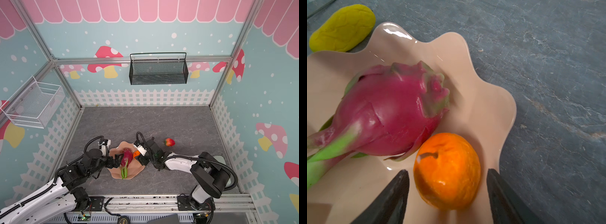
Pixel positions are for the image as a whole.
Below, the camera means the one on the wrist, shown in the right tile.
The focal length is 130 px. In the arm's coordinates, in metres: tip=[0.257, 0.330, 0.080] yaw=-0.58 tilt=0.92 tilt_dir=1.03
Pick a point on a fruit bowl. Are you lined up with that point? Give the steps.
Fruit bowl: pixel (504, 108)
Spot straight below the gripper: (446, 178)
Offset right in the image ≈ 0.055 m
Offset up in the image ≈ 0.054 m
Image right, in the arm's axes = (cos(yaw), sin(yaw)) = (cos(-0.58), sin(-0.58)) = (0.836, -0.548)
Image up, in the arm's axes = (-sin(yaw), cos(yaw)) = (0.548, 0.836)
Move = offset right · image right + offset up · image up = 0.055 · (0.836, -0.548) + 0.054 · (0.548, 0.836) = (0.076, 0.015) m
Target = tip + move = (0.257, 0.330) + (0.076, 0.015) = (0.333, 0.345) m
Distance to move = √(0.076² + 0.015²) = 0.077 m
Lined up (within 0.02 m)? 0.077 ≥ 0.02, so no
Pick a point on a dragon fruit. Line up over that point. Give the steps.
Dragon fruit: pixel (388, 116)
Spot straight below the gripper: (446, 178)
Offset right in the image ≈ -0.045 m
Offset up in the image ≈ 0.041 m
Image right, in the arm's axes = (cos(yaw), sin(yaw)) = (cos(-0.58), sin(-0.58)) = (0.836, -0.548)
Image up, in the arm's axes = (-sin(yaw), cos(yaw)) = (0.548, 0.836)
Move = offset right · image right + offset up · image up = -0.045 · (0.836, -0.548) + 0.041 · (0.548, 0.836) = (-0.015, 0.059) m
Target = tip + move = (0.257, 0.330) + (-0.015, 0.059) = (0.242, 0.389) m
Distance to move = √((-0.015)² + 0.059²) = 0.061 m
Lined up before moving (within 0.02 m)? 0.061 ≥ 0.02, so no
